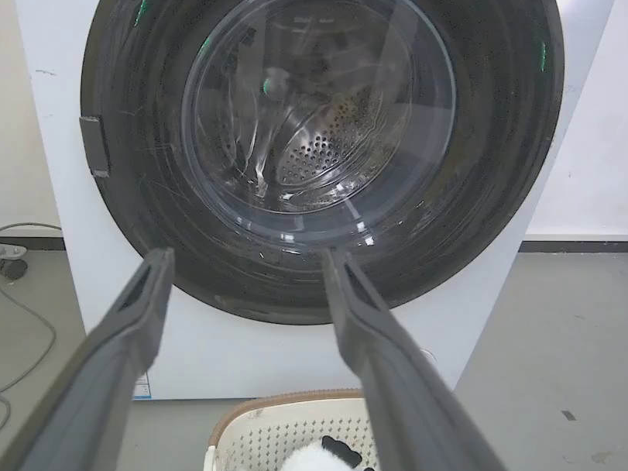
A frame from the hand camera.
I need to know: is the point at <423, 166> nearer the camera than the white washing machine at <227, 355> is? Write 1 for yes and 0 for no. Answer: 1
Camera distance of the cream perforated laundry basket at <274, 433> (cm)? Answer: 52.1 cm.
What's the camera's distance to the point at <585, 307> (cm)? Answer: 105.7 cm.
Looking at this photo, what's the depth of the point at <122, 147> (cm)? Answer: 37.7 cm.
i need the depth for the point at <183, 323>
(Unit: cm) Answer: 53.7 cm.
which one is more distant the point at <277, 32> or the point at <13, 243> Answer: The point at <13, 243>.
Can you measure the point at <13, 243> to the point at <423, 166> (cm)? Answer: 110.7 cm.
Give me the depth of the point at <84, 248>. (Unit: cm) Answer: 44.8 cm.
